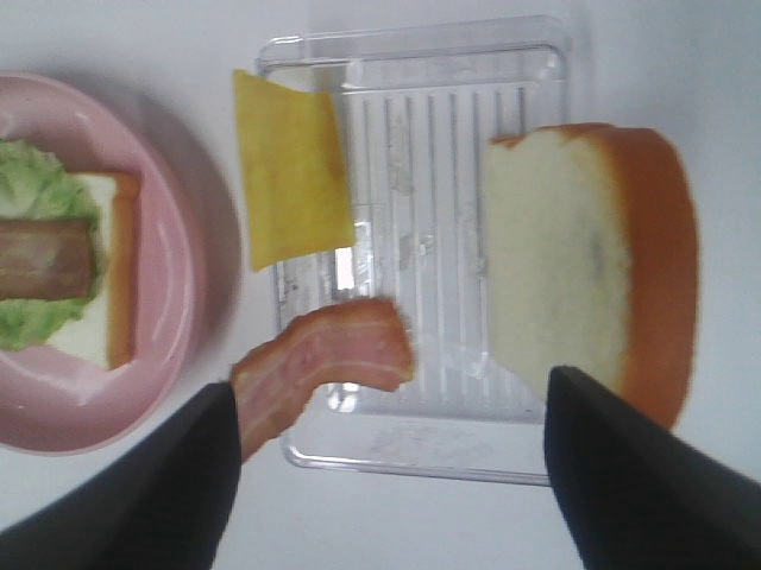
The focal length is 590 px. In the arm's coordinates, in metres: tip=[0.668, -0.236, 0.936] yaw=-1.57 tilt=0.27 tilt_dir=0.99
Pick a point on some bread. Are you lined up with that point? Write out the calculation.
Bread: at (592, 234)
Going straight down, the gripper lands at: (456, 246)
Error right in the picture ~ 0.048 m
Error up in the picture ~ 0.027 m
Picture right, in the arm's axes = (cos(yaw), sin(yaw)) = (cos(-1.57), sin(-1.57)) = (0.001, -1.000)
Picture up, in the arm's axes = (-sin(yaw), cos(yaw)) = (1.000, 0.001)
Move = error right * picture right + error up * picture up = 0.048 * (0.001, -1.000) + 0.027 * (1.000, 0.001) = (0.027, -0.048) m
Target = tip + move = (0.668, -0.236) + (0.027, -0.048) = (0.695, -0.284) m
Length of the move = sqrt(0.027**2 + (-0.048)**2) = 0.055 m
Lined up (within 0.02 m)? 0.055 >= 0.02, so no
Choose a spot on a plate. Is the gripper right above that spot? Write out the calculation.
Plate: at (62, 406)
Going straight down, the gripper lands at: (456, 246)
Error right in the picture ~ -0.224 m
Error up in the picture ~ -0.103 m
Picture right, in the arm's axes = (cos(yaw), sin(yaw)) = (cos(-1.57), sin(-1.57)) = (0.001, -1.000)
Picture up, in the arm's axes = (-sin(yaw), cos(yaw)) = (1.000, 0.001)
Move = error right * picture right + error up * picture up = -0.224 * (0.001, -1.000) + (-0.103) * (1.000, 0.001) = (-0.103, 0.224) m
Target = tip + move = (0.668, -0.236) + (-0.103, 0.224) = (0.565, -0.012) m
Length of the move = sqrt((-0.103)**2 + 0.224**2) = 0.247 m
Lined up (within 0.02 m)? 0.247 >= 0.02, so no
